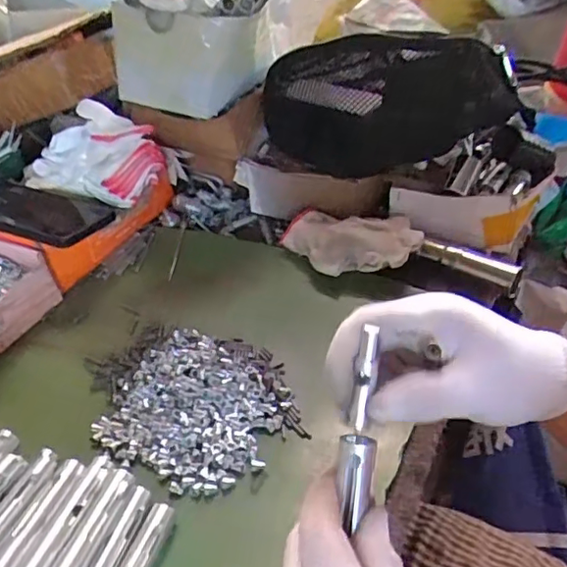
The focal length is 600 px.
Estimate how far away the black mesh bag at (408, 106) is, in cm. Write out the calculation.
Opposite edges: (264, 126), (505, 68)
True span ≈ 25.6 cm
Span in the image = √((505 - 264)² + (126 - 68)²) = 248 px
Depth = focal length × true span / span in the image = 600 × 25.6 / 248 = 61.9 cm
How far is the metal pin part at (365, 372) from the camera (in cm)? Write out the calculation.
Opposite edges: (370, 324), (359, 433)
True span ≈ 5.4 cm
Span in the image = √((370 - 359)² + (433 - 324)²) = 110 px
Depth = focal length × true span / span in the image = 600 × 5.4 / 110 = 29.5 cm
